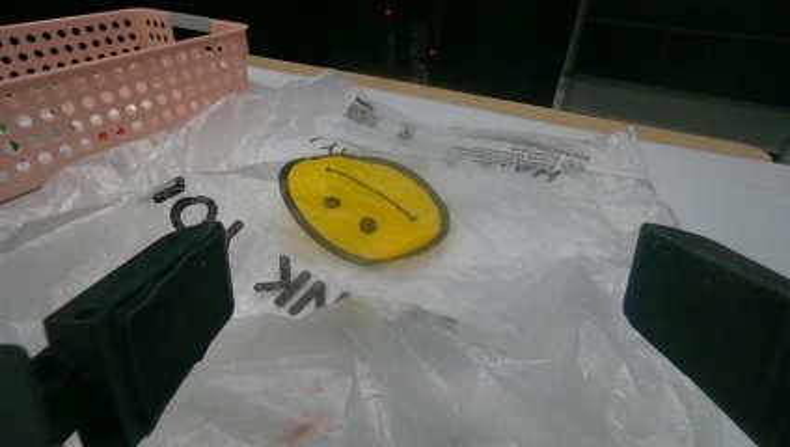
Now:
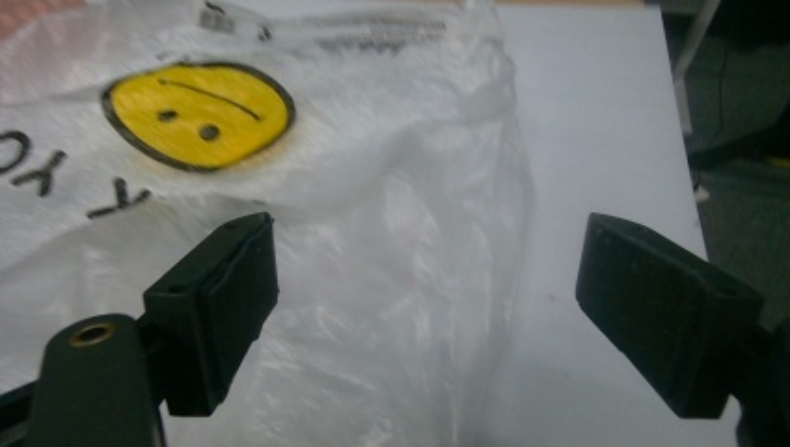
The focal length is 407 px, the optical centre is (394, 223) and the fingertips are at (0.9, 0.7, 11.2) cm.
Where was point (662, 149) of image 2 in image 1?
out of view
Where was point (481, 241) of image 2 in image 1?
[674, 401]
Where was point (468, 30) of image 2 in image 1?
[614, 166]
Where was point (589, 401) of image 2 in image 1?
out of view
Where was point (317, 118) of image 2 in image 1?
[470, 229]
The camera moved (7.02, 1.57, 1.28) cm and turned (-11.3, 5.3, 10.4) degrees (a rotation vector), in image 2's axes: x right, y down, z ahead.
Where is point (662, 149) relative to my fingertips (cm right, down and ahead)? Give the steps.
In image 1: out of view, so can't triangulate
Depth ≈ 21.7 cm
Right of the camera ≈ 14.5 cm
Down from the camera ≈ -4.0 cm
From the fingertips = (right, down, depth) − fingertips = (14.5, -4.0, 21.7) − (0.9, 0.7, 11.2) = (13.6, -4.7, 10.5) cm
If I closed now, would that point be between the fingertips? no
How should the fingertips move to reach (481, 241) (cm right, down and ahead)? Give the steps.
In image 1: (674, 401)
Lens distortion: small
Without the rotation = (674, 401) rotated by (11.3, -5.3, -10.4) degrees = (627, 262)
Shift in x = 627 − 481 = 146 px
Pixels from centre = 627 − 394 = 233 px
Depth = (focal length × move right − pixels from centre × move ahead) ÷ shift = (407 × 7.02 − 233 × 1.28) ÷ 146 = (2857.14 − 298.24) ÷ 146 = 2558.9 ÷ 146 = 17.5 cm
Right of the camera = (x − centre x) × depth ÷ focal length = (481 − 394) × 17.5 ÷ 407 = 3.7 cm
Down from the camera = (y − centre y) × depth ÷ focal length = (241 − 223) × 17.5 ÷ 407 = 0.8 cm
From the fingertips = (right, down, depth) − fingertips = (3.7, 0.8, 17.5) − (0.9, 0.7, 11.2) = (2.8, 0.1, 6.3) cm
If I closed now, would that point be between the fingertips? no
